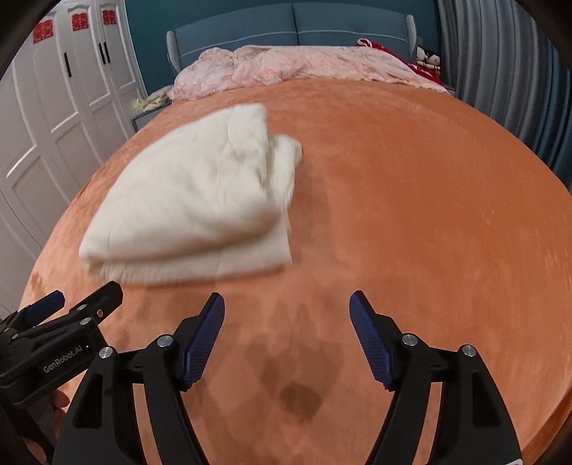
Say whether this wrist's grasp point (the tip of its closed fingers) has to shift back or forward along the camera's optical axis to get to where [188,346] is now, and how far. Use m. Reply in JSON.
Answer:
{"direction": "back", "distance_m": 0.055}

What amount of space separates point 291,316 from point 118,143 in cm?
180.0

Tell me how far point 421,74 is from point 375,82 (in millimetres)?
458

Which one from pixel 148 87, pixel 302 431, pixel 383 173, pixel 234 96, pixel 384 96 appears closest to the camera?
pixel 302 431

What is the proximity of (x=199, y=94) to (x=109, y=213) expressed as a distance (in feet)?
3.853

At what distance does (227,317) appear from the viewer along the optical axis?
19.6cm

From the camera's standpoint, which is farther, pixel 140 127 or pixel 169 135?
pixel 140 127

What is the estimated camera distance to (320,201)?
285mm

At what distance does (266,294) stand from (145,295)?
0.149 metres

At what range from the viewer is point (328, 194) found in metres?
0.293

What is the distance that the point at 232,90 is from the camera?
94.7 centimetres

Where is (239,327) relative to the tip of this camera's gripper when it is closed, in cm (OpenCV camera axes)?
(-4.5, 4.2, 6.0)

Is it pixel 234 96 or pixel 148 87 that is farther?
pixel 148 87

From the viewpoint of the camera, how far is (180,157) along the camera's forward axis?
19.2 centimetres

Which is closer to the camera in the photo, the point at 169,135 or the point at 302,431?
the point at 302,431

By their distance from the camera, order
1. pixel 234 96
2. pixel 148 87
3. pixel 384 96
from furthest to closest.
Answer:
pixel 148 87, pixel 234 96, pixel 384 96

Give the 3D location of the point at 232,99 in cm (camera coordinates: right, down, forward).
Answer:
(-23.6, -60.8, 79.1)

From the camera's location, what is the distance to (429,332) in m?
0.160

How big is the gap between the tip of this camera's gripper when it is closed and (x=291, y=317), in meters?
0.070

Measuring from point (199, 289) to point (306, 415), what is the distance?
162 mm

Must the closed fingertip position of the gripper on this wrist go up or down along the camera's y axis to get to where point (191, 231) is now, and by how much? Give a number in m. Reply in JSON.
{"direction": "up", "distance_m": 0.044}

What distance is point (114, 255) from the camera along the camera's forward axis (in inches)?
6.89

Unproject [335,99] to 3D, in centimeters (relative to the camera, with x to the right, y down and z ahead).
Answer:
(16.0, -46.9, 61.6)

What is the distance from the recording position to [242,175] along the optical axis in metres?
0.156

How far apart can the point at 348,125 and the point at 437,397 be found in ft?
1.720

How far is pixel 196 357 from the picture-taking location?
7.6 cm

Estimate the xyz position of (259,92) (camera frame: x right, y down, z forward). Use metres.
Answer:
(-0.128, -0.671, 0.829)
